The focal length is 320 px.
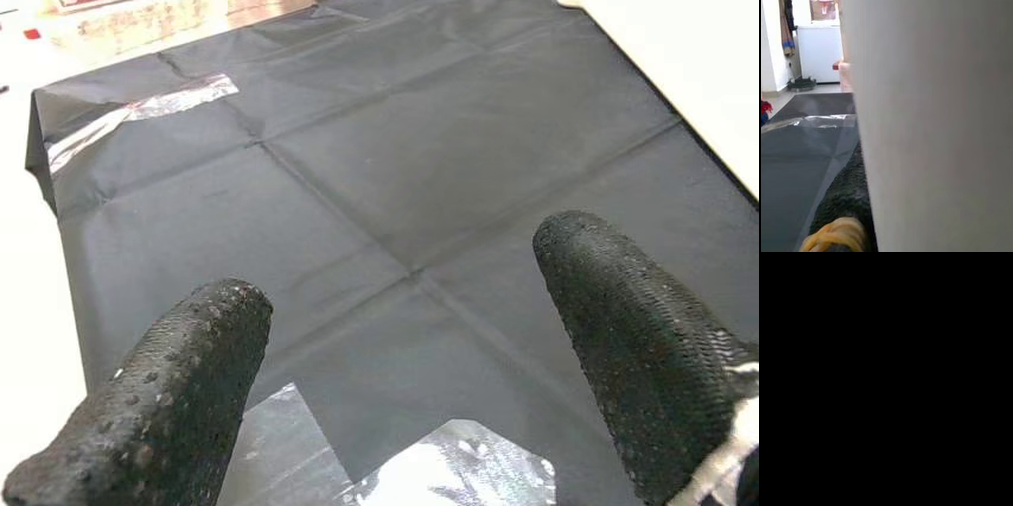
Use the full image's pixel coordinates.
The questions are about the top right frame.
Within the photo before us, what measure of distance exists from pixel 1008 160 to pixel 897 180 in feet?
0.064

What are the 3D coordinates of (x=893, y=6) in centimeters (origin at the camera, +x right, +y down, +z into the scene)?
(0.1, -1.6, 4.3)

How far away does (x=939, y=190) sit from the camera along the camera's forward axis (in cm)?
5.2

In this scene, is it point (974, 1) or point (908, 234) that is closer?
point (974, 1)

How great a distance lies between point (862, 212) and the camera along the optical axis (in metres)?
0.067

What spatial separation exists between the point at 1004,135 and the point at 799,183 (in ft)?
1.277

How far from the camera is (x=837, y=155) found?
480 mm

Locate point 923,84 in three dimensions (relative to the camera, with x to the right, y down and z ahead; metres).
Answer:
(0.005, -0.006, 0.045)

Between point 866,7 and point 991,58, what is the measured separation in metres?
0.020

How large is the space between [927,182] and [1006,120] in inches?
0.67

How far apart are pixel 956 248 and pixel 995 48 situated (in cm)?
3.6

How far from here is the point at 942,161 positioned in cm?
5.0

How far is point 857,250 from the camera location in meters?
0.065

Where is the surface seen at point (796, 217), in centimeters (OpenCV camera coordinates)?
(-8.8, 9.0, 34.4)

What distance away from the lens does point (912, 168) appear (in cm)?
5.3

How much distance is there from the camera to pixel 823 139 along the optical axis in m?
0.536

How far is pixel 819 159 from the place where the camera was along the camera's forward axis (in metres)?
0.468

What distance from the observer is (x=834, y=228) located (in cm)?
6.6
